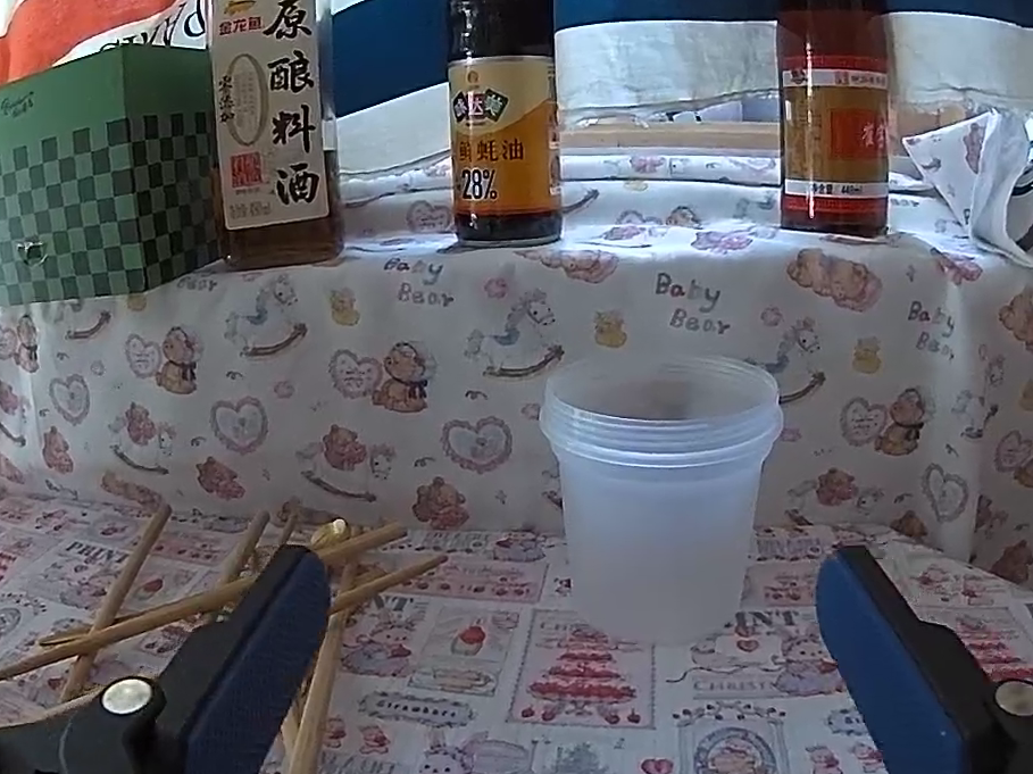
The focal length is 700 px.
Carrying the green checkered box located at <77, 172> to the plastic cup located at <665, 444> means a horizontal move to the right in the frame.
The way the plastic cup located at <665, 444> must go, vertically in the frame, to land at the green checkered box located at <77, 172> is up.
